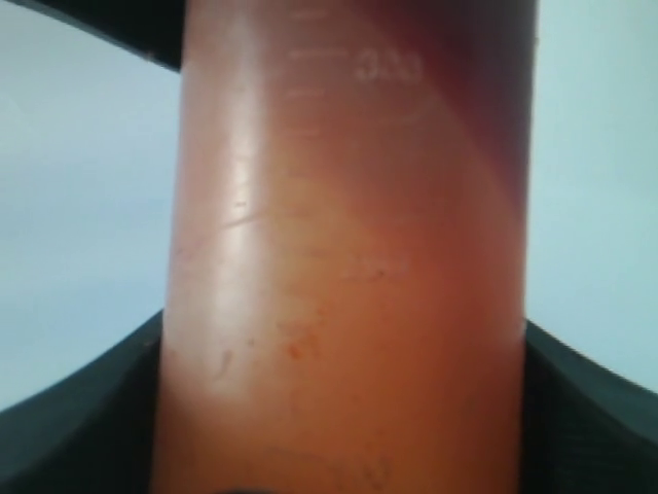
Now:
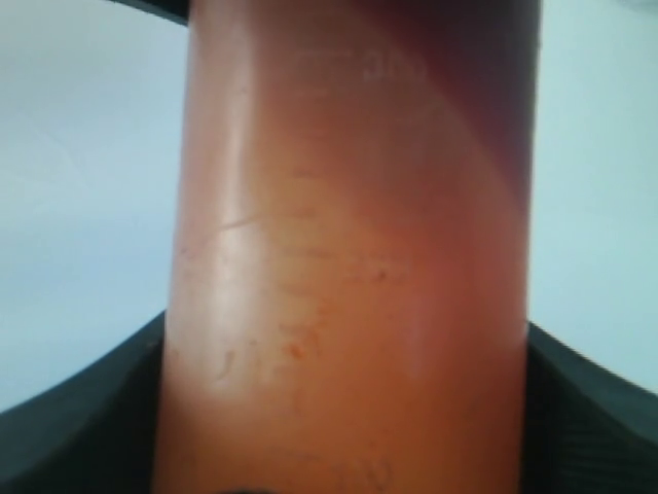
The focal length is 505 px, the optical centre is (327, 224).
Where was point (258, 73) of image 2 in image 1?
moved
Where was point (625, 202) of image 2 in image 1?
[603, 142]
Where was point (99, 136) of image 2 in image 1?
[55, 77]
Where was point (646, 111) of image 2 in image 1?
[627, 43]
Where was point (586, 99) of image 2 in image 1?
[567, 31]
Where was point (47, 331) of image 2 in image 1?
[13, 284]
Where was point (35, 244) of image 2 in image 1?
out of view
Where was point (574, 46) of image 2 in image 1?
out of view
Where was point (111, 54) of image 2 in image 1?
out of view
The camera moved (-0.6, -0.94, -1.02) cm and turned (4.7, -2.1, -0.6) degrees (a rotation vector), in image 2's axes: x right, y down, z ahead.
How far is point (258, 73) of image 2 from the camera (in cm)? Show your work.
Match in image 1: it moved, so can't triangulate
Depth by eye ≈ 8.1 cm
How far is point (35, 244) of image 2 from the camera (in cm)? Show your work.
Match in image 1: out of view, so can't triangulate
Depth by eye ≈ 40.5 cm
